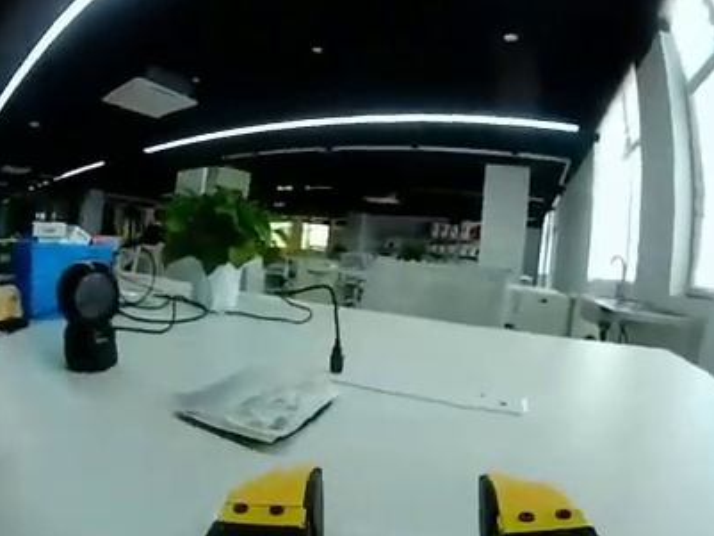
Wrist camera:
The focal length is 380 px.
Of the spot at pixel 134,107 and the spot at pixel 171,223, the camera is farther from the spot at pixel 134,107.
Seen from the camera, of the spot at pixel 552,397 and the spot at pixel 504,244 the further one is the spot at pixel 504,244.
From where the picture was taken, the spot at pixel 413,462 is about 28.4 centimeters away.
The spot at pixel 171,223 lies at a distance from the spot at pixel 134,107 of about 407.6 centimeters.
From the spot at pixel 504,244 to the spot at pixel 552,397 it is 464.9 centimeters.
